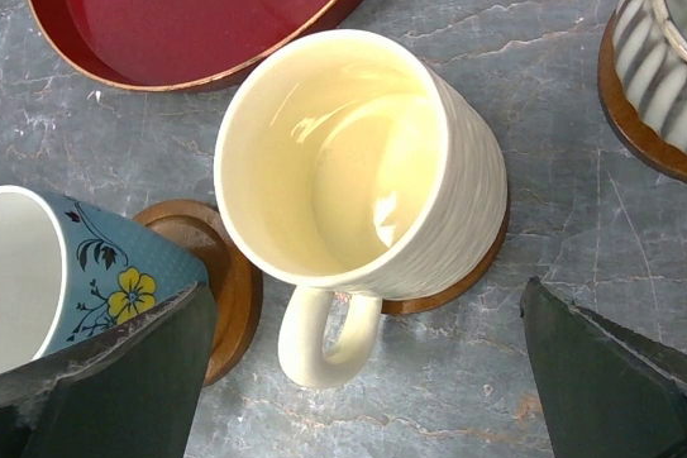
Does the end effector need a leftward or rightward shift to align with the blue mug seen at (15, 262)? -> left
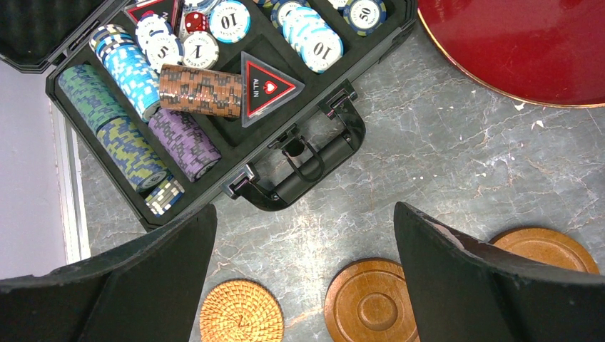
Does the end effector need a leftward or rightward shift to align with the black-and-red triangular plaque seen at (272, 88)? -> left
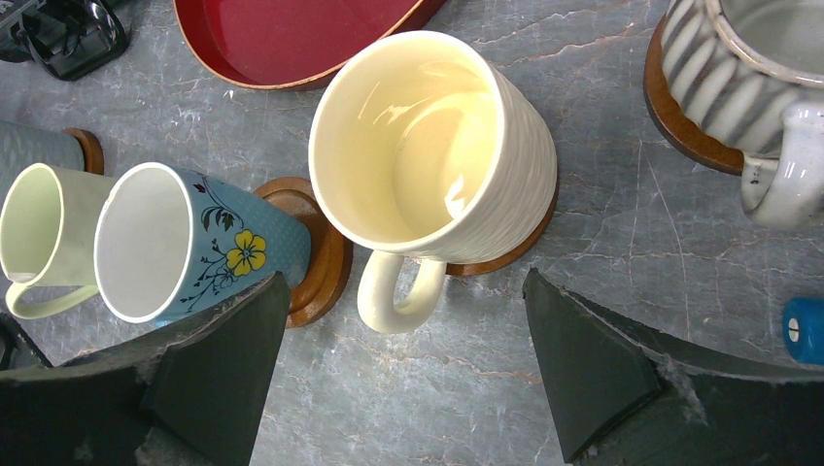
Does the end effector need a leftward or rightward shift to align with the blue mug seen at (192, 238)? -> left
